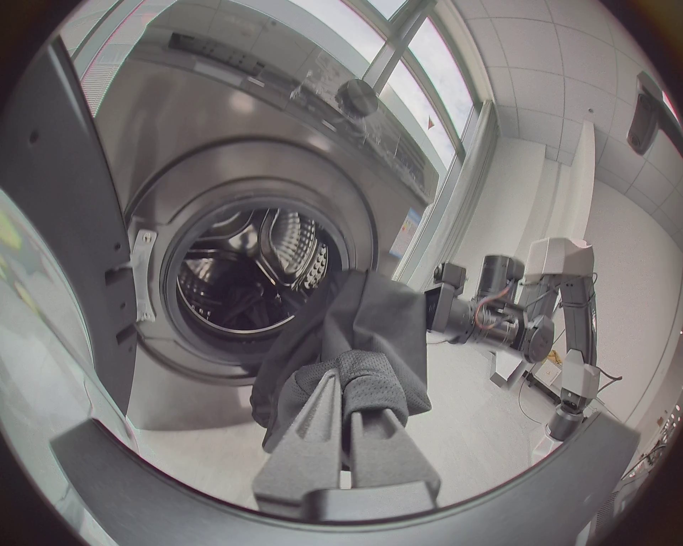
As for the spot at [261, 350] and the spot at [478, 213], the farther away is the spot at [478, 213].
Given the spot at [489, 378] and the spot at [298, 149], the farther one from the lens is the spot at [489, 378].
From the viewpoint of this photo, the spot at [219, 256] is 46.6 cm away.
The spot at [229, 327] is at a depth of 36.5 cm.
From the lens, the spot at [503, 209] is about 176.7 cm away.
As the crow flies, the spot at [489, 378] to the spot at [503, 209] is 194.6 cm.
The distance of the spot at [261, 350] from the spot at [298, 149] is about 36.6 cm.
